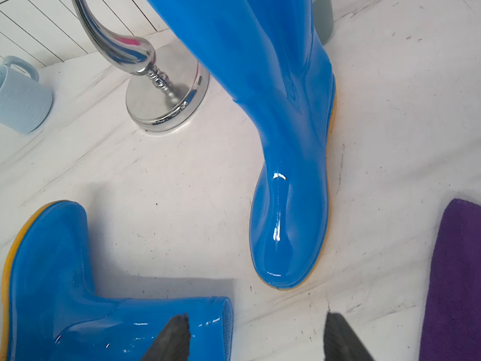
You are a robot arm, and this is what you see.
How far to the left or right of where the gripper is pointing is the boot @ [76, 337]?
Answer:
left: 21.6 centimetres
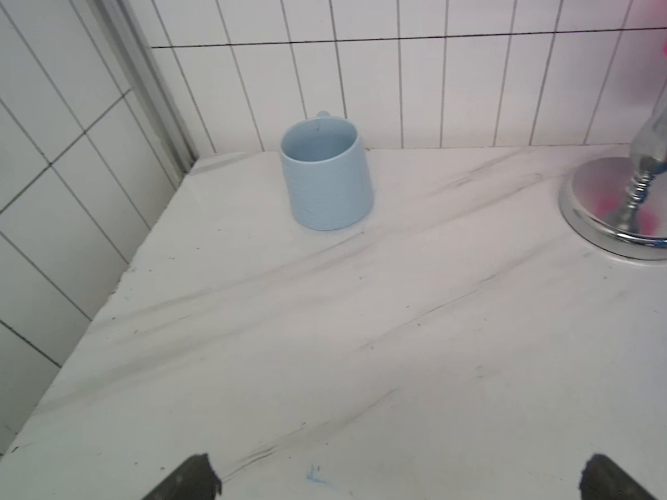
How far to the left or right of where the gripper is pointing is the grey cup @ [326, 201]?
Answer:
left: 5.9 centimetres
